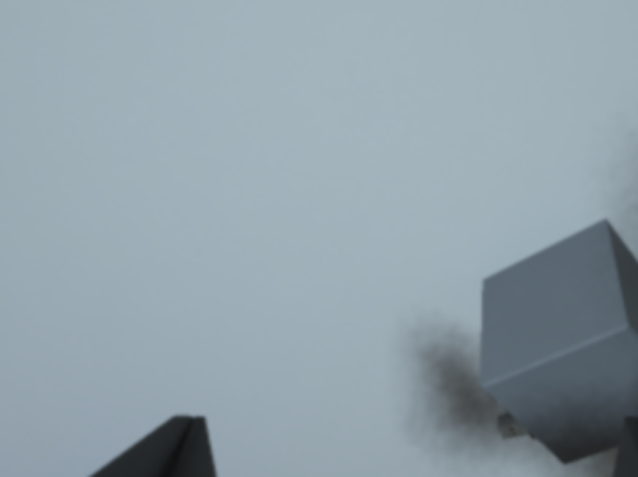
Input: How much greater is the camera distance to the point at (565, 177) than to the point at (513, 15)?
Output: 2.8 cm
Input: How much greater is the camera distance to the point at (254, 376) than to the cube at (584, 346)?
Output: 11.6 cm
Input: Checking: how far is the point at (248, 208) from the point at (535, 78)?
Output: 10.6 cm
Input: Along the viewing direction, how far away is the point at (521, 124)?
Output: 19.7 cm
